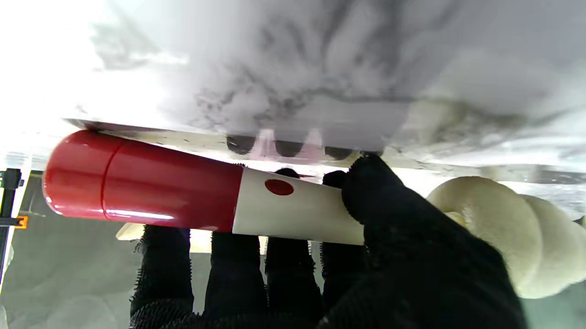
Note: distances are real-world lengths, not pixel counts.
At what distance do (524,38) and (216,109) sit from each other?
5.7cm

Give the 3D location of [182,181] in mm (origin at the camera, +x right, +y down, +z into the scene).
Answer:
(-31, 4, 76)

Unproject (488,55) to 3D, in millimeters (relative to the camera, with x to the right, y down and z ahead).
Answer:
(27, -15, 34)

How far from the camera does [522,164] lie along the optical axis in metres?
0.100

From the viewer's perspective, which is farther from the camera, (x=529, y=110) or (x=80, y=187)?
(x=80, y=187)

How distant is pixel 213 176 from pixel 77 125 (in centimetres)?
5.3

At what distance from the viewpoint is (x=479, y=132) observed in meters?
0.065

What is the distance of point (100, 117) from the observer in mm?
75

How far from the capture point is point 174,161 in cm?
7.8

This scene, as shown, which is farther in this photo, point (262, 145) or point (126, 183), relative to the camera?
point (262, 145)

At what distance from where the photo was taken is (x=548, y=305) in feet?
2.505

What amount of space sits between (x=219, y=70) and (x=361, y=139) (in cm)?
5.2

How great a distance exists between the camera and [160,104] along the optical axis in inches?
2.41

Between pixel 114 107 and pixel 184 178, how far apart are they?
0.026 m

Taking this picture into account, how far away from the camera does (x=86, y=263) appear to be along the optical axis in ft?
1.693

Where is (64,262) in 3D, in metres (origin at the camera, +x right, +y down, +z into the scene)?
(-0.457, 0.196, 0.506)

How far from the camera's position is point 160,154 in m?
0.078

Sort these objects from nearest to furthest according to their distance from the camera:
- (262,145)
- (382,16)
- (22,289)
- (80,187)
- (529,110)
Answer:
1. (382,16)
2. (529,110)
3. (80,187)
4. (262,145)
5. (22,289)

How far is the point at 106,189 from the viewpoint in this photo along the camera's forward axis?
0.072 m

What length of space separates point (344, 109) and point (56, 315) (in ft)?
2.368

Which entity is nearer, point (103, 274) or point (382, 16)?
point (382, 16)

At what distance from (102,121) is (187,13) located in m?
0.063

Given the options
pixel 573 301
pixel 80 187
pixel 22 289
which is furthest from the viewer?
pixel 573 301
